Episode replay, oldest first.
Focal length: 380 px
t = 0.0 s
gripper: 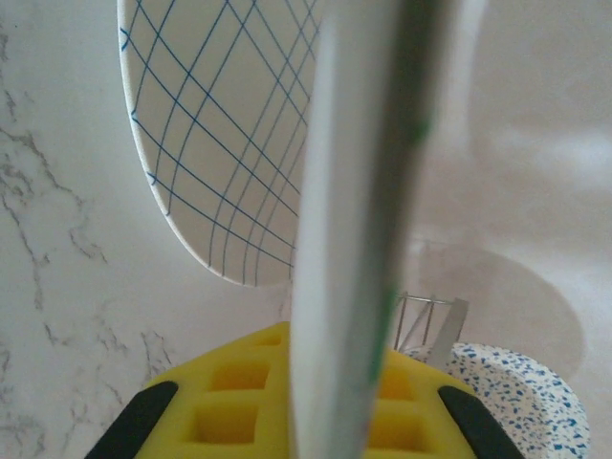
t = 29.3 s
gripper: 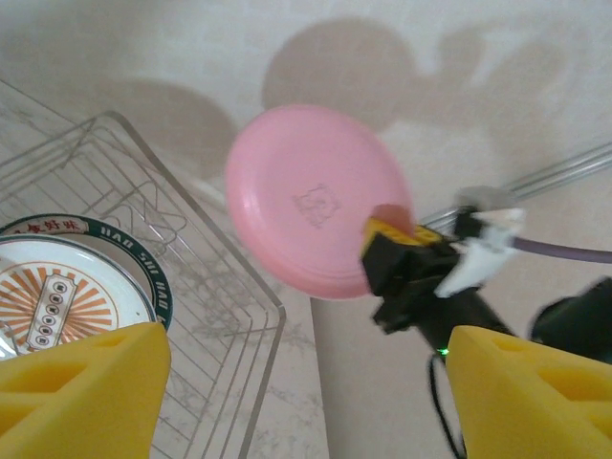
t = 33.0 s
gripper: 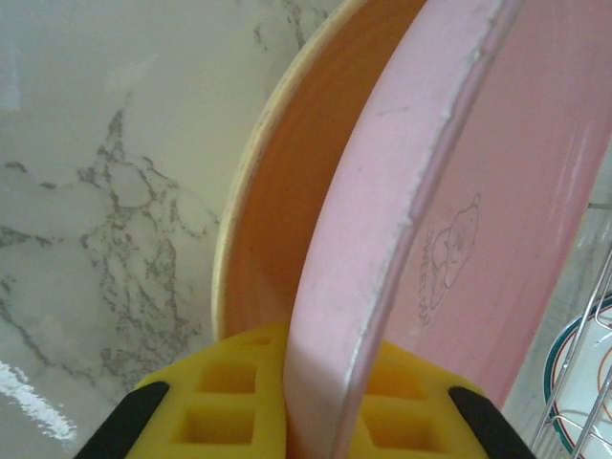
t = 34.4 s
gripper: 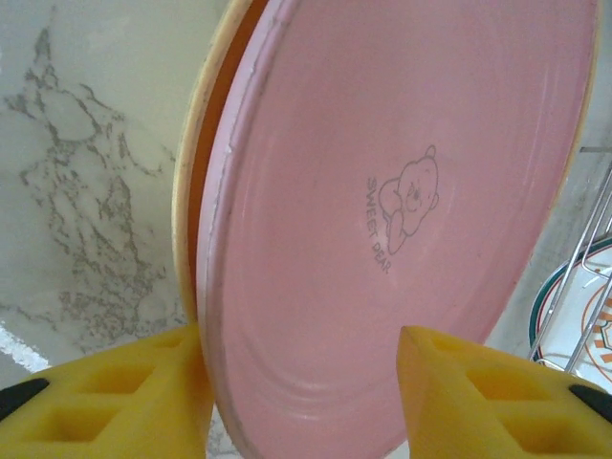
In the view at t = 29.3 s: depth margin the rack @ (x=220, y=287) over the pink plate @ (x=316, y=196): 31.0 cm.
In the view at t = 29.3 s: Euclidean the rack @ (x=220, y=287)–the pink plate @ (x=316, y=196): 37.8 cm.
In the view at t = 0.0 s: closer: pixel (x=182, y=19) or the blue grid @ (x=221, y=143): Pixel (x=182, y=19).
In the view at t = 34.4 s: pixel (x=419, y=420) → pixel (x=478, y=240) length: 12.3 cm.
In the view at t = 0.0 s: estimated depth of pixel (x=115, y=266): 14.1 cm.
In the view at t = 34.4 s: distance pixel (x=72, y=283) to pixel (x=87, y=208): 2.2 cm.
